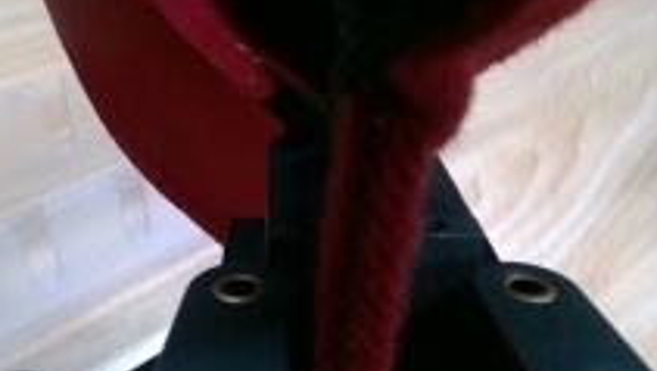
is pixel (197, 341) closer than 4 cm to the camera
No.
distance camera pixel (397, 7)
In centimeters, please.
6.1
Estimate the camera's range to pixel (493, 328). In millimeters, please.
72
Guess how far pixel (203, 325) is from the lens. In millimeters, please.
70
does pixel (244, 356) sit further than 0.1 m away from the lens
No.
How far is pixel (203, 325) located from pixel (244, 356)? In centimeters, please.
0.7
